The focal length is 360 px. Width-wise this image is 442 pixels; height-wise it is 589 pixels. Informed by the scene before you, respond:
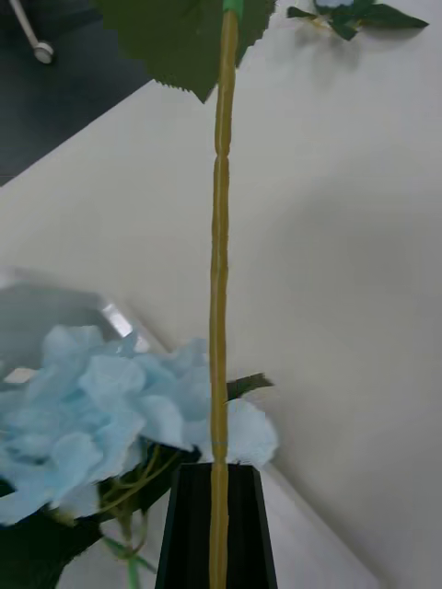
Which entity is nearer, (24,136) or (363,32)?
(363,32)

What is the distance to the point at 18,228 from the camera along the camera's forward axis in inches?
13.37

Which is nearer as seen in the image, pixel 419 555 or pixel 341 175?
pixel 419 555

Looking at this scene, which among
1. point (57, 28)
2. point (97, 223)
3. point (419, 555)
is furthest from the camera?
point (57, 28)

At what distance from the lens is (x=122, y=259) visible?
32.8 cm

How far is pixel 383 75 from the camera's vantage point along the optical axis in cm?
37.3

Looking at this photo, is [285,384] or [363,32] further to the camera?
[363,32]

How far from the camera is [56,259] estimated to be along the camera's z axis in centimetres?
33.0

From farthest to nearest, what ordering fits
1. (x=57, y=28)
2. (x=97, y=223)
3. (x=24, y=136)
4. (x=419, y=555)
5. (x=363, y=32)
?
(x=57, y=28)
(x=24, y=136)
(x=363, y=32)
(x=97, y=223)
(x=419, y=555)

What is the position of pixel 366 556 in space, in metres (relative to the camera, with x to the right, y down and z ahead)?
(0.108, 0.192, 0.261)

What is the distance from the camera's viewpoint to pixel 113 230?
0.336 meters

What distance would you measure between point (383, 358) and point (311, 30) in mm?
357

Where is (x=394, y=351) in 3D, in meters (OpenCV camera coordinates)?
(0.146, 0.047, 0.299)

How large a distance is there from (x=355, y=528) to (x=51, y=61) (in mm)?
1677

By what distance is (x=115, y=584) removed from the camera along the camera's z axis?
252 mm

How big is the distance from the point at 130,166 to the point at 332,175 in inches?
7.73

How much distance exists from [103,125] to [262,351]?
0.277 metres

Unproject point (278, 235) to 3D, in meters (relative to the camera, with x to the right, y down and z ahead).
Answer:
(0.054, -0.054, 0.329)

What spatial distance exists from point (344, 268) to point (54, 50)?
1576 mm

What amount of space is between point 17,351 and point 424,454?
30.8cm

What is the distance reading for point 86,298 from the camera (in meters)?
0.259

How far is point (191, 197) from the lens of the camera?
1.123ft

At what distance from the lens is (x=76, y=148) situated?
36.1cm
